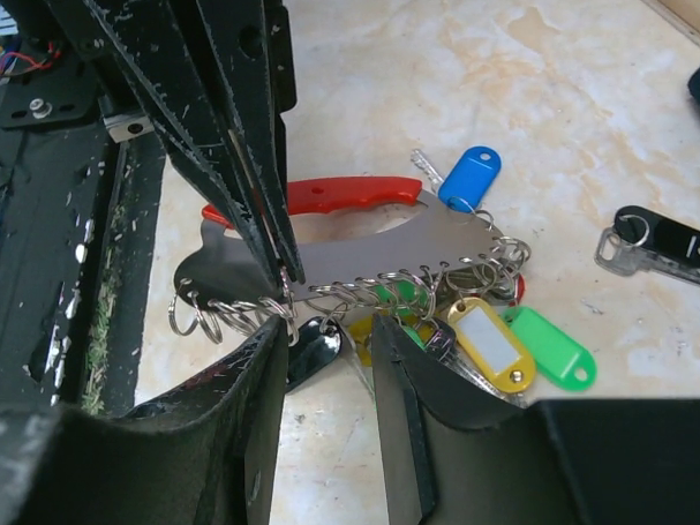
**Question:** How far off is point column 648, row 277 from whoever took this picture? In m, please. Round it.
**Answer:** 0.22

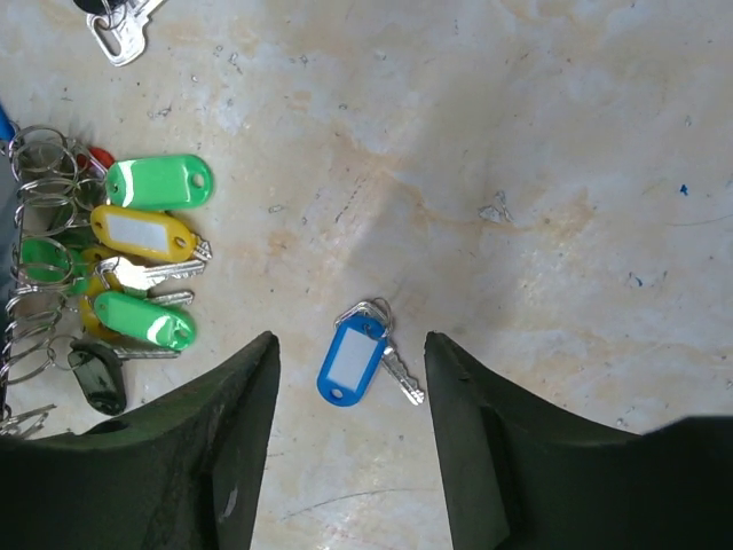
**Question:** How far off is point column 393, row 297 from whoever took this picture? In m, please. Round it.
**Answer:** 0.19

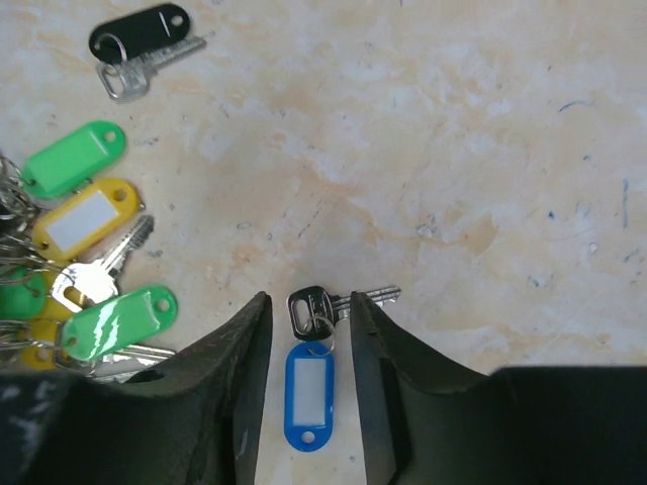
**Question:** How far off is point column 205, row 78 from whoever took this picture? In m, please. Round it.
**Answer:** 0.19

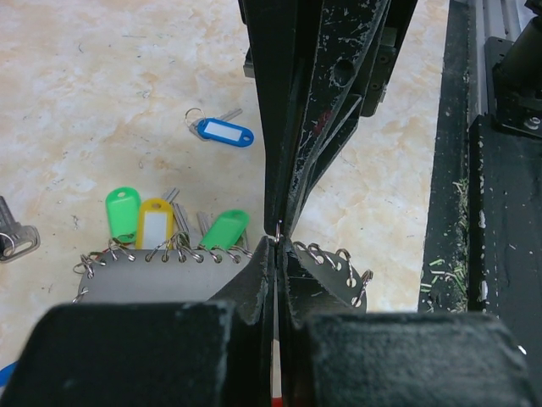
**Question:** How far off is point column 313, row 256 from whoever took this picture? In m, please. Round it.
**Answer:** 0.15

